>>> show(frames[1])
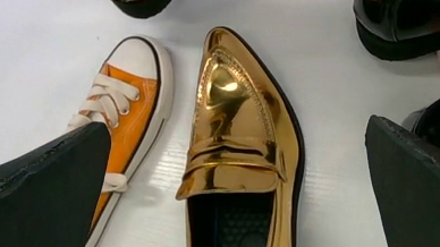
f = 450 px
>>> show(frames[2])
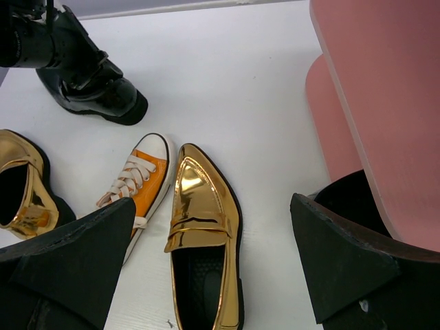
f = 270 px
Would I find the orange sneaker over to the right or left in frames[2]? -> left
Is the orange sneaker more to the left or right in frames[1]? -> left
